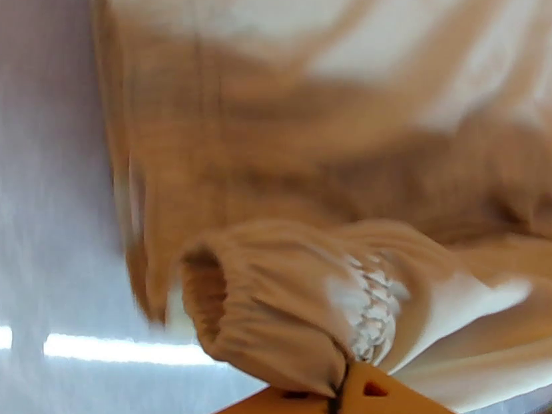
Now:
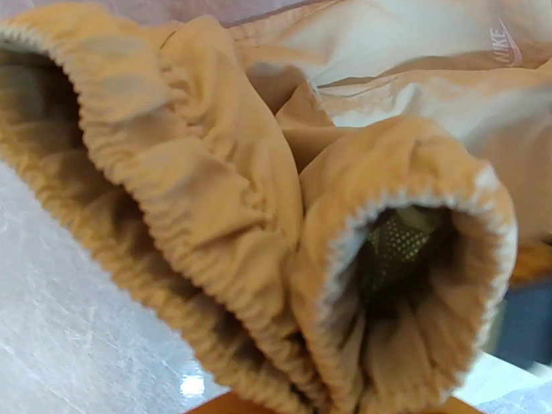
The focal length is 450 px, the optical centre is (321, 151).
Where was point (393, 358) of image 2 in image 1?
moved
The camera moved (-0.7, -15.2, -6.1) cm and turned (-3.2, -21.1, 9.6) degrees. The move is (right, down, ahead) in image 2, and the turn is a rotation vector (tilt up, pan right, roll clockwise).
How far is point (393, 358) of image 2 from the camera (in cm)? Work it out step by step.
Match in image 1: it moved, so can't triangulate
Estimated depth ≈ 6.5 cm
